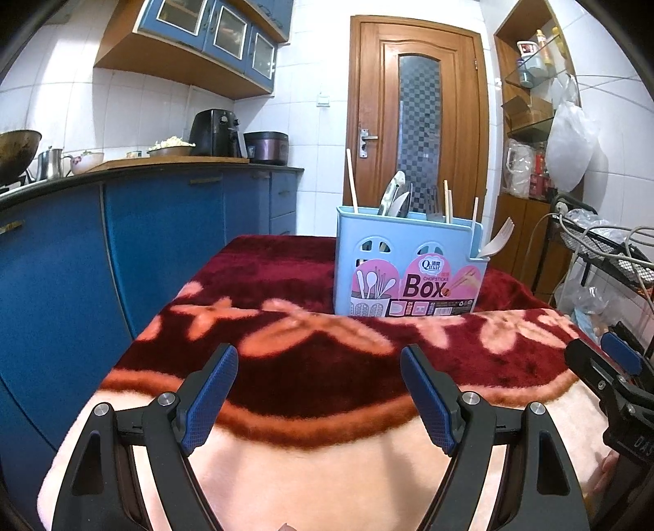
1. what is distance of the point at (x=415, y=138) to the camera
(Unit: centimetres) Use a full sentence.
The scene depth at the point at (x=415, y=138) is 123.0 cm.
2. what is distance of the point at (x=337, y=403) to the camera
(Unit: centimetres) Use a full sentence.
The scene depth at the point at (x=337, y=403) is 15.8 cm.
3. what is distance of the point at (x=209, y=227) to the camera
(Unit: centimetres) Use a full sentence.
The scene depth at the point at (x=209, y=227) is 76.5 cm.
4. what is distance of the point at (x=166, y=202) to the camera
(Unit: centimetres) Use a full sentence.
The scene depth at the point at (x=166, y=202) is 55.2 cm.
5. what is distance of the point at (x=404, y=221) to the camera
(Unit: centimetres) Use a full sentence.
The scene depth at the point at (x=404, y=221) is 23.4 cm.
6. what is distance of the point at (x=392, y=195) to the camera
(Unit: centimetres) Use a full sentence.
The scene depth at the point at (x=392, y=195) is 27.7 cm.
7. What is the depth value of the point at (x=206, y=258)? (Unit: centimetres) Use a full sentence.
The camera is separated from the point at (x=206, y=258) by 78.0 cm.
